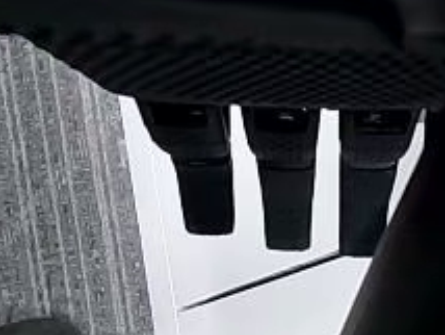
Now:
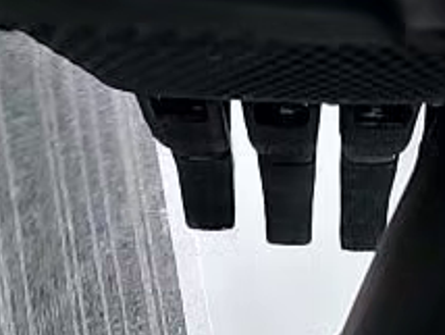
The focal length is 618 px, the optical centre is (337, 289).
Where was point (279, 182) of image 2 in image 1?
on the gripper
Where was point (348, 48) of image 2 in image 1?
on the gripper
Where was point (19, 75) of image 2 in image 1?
out of view
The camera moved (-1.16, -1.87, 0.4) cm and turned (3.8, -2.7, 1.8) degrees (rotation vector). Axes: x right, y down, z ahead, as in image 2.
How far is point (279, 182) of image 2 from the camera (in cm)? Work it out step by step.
In image 1: it moves with the camera, so can't triangulate
Depth by eye ≈ 14.1 cm
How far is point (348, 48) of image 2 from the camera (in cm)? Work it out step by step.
In image 1: it moves with the camera, so can't triangulate
Depth by eye ≈ 6.4 cm
